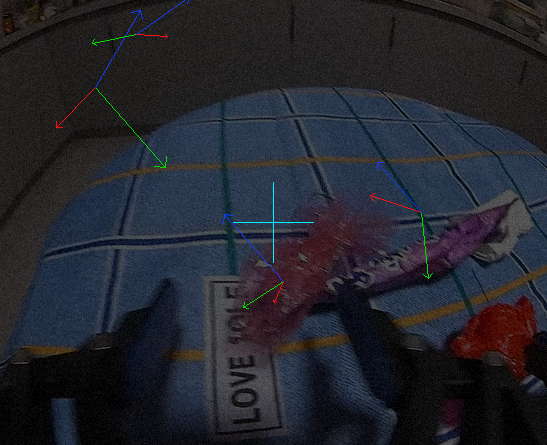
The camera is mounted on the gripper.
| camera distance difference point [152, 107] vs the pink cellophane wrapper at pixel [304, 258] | 1.192 metres |
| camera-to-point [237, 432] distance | 0.115 metres |
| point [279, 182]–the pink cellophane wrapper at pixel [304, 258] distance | 0.120 metres |
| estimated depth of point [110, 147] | 1.390 metres |
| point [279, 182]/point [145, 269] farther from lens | Point [279, 182] |
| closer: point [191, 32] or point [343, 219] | Point [343, 219] |
